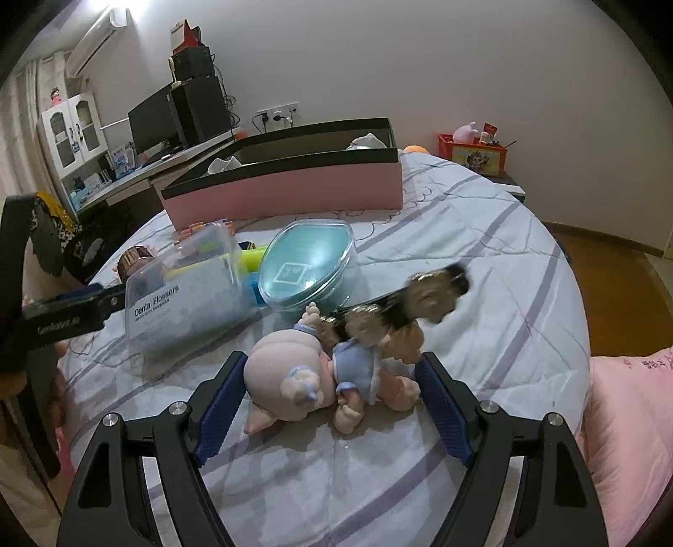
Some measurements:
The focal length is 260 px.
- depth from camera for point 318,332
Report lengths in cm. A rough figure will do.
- 11 cm.
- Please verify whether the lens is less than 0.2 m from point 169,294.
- Yes.
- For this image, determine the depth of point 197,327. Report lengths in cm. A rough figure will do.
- 12 cm.
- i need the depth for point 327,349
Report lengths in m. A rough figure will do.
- 0.10 m.
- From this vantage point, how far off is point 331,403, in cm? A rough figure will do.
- 9 cm.
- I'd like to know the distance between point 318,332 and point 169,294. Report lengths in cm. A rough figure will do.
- 9 cm.
